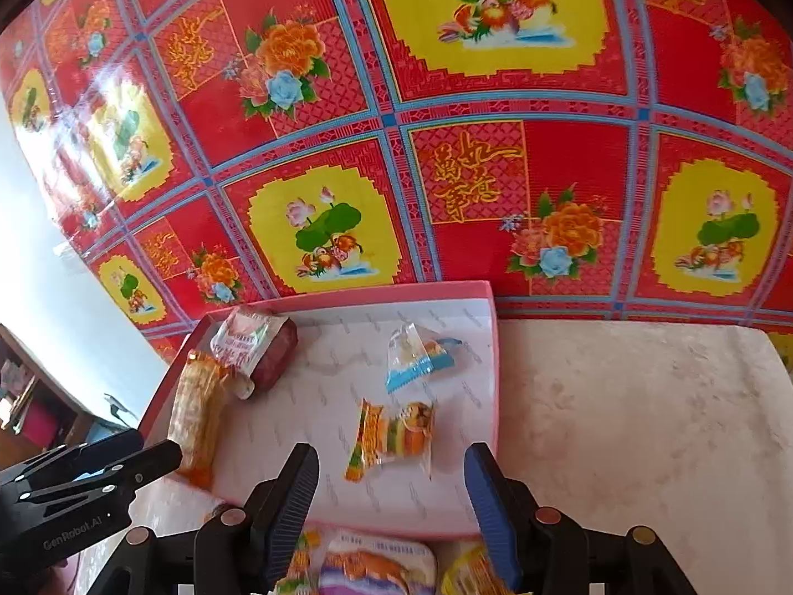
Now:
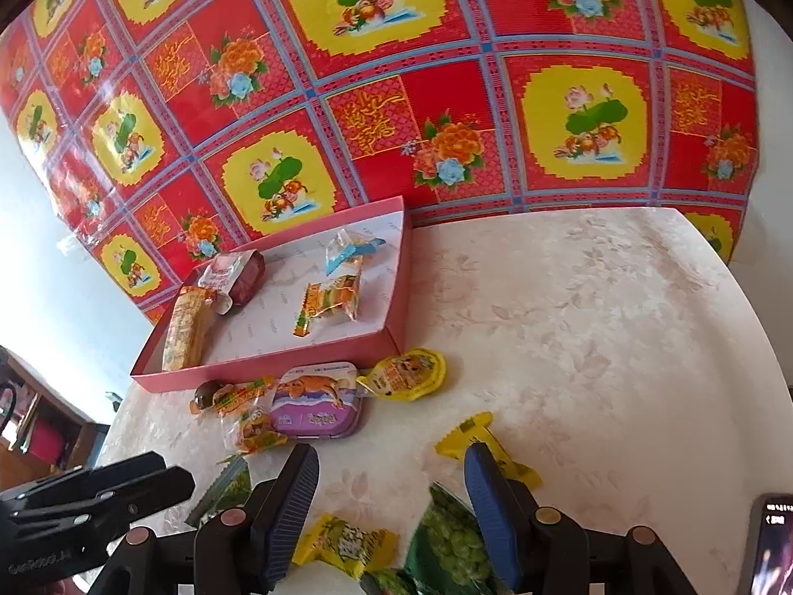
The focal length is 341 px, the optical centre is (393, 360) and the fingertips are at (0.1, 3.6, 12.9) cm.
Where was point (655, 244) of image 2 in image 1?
[749, 388]
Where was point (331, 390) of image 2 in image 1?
[401, 581]
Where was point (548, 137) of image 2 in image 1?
[675, 242]
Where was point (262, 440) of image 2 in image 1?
out of view
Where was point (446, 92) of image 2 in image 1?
[578, 160]
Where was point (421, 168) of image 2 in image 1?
[520, 251]
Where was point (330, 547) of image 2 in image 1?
out of view
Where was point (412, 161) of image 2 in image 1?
[511, 240]
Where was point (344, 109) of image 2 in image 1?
[435, 152]
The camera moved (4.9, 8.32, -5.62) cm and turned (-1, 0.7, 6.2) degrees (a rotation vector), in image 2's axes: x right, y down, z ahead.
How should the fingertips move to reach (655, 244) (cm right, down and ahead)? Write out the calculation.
In image 1: (749, 388)
Lens distortion: too large to triangulate
Depth ≈ 20.1 cm
Right of the camera ≈ 21.0 cm
Down from the camera ≈ -9.3 cm
Offset = (right, down, depth) − fingertips = (21.0, -9.3, 20.1) − (0.1, 3.6, 12.9) = (20.9, -12.9, 7.2) cm
Would closing now pinch that exact spot? no
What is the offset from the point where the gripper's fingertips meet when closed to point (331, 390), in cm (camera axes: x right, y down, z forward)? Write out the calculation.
In image 1: (401, 581)
Lens distortion: too large to triangulate
Depth ≈ 19.4 cm
Right of the camera = (x − centre x) × depth ÷ focal length = (331 − 393) × 19.4 ÷ 341 = -3.5 cm
Down from the camera = (y − centre y) × depth ÷ focal length = (390 − 360) × 19.4 ÷ 341 = 1.7 cm
Offset = (right, down, depth) − fingertips = (-3.5, 1.7, 19.4) − (0.1, 3.6, 12.9) = (-3.6, -1.9, 6.5) cm
Would closing now pinch that exact spot? no
